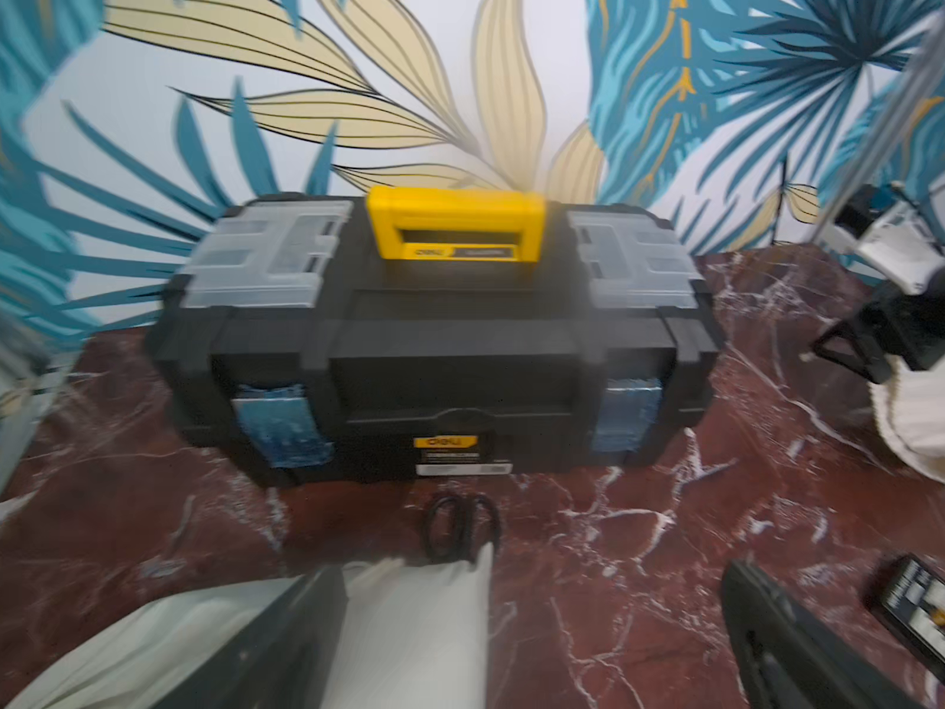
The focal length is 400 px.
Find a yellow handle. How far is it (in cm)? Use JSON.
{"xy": [456, 208], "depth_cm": 27.4}
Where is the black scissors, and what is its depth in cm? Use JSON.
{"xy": [459, 525], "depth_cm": 35.6}
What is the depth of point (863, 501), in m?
0.411
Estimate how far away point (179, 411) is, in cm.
27.4
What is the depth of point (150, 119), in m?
0.360
